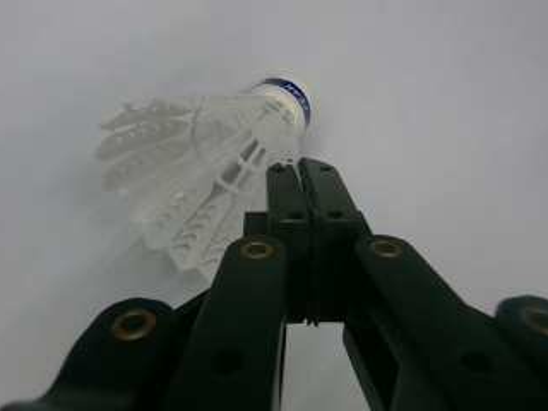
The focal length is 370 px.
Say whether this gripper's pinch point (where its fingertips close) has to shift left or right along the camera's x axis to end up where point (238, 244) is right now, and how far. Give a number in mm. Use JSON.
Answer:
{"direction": "left", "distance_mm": 17}

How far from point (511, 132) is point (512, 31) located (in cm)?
6.4

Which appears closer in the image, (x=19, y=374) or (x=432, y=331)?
(x=432, y=331)

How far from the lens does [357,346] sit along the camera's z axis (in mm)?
78

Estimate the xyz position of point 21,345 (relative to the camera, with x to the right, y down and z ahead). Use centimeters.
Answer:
(-9.0, 5.0, 13.1)

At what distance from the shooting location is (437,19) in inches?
7.98

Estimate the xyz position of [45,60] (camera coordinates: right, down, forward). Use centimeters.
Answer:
(-9.6, -6.1, 15.4)

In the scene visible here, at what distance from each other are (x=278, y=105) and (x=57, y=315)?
0.376ft

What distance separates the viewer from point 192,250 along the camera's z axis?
14.1 cm

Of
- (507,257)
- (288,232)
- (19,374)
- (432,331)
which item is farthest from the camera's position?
(507,257)

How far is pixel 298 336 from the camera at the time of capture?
151 millimetres

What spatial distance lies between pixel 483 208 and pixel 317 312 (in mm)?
134

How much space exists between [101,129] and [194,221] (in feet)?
0.182

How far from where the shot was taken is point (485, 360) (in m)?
0.052

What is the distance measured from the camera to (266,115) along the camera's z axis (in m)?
0.145

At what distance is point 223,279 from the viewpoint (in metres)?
0.069

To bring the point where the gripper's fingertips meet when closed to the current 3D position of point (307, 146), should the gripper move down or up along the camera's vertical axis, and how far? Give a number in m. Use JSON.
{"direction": "up", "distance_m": 0.029}

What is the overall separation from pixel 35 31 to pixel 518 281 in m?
0.246

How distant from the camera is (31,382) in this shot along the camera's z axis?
0.129 metres

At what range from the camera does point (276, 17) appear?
0.182 metres

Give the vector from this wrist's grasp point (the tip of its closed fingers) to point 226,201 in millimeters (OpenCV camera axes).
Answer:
(-28, -4, 33)

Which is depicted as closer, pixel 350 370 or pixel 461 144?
pixel 350 370

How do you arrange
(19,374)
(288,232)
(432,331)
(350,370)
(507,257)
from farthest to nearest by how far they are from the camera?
(507,257) > (350,370) > (19,374) > (288,232) > (432,331)

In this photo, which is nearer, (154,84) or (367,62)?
(154,84)

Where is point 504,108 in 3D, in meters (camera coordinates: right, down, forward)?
(0.123, -0.052, 0.199)

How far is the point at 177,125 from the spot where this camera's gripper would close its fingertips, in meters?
0.068

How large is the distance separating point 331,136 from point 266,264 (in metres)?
0.112
